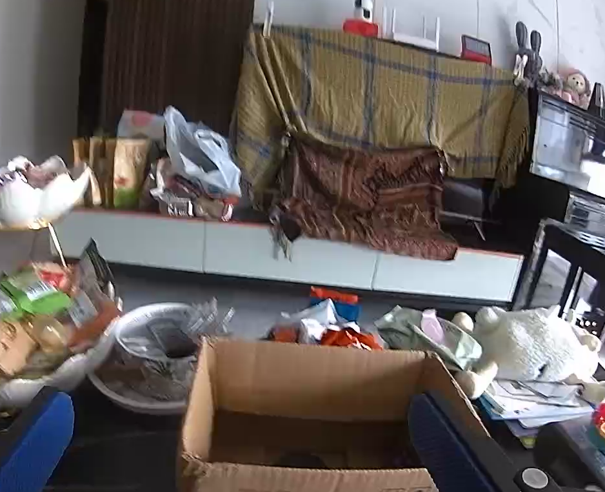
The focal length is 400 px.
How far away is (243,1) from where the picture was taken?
1.533m

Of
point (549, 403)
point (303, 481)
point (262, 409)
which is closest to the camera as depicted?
point (303, 481)

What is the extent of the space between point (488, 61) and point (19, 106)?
3.132 metres

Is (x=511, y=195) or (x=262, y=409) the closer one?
(x=262, y=409)

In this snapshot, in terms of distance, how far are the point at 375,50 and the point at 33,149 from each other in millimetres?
2792

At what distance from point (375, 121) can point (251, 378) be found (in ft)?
4.622

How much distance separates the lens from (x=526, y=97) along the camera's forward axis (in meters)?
1.514

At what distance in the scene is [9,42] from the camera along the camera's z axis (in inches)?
80.76

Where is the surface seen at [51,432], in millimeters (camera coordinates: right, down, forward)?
(-64, 48, 80)

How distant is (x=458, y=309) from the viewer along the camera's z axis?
62.54 inches

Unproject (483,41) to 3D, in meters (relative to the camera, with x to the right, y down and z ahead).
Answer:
(0.862, -0.938, 1.527)

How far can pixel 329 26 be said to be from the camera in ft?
5.245

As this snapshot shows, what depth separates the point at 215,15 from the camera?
1.543 metres

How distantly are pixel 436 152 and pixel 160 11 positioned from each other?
1363 mm

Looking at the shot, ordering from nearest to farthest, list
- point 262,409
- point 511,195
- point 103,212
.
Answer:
point 262,409 → point 103,212 → point 511,195

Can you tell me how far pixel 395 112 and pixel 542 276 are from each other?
1357 mm

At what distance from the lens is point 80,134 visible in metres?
3.386

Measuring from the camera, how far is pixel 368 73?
1.510 m

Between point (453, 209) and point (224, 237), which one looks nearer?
point (224, 237)

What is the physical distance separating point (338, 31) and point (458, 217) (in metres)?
0.954

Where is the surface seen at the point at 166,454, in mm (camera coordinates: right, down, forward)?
(-146, 232, 382)

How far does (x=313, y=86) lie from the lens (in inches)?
59.61
